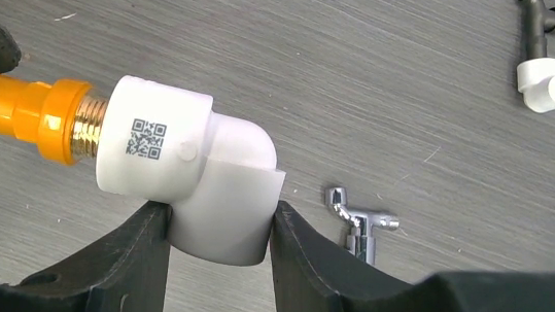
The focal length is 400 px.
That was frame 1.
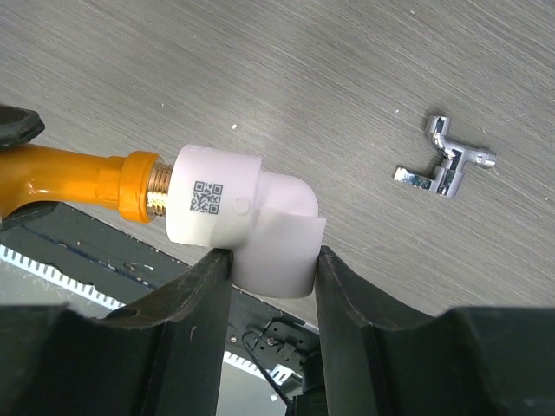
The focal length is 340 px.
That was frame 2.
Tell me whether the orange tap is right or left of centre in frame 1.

left

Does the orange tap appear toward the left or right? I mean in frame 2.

left

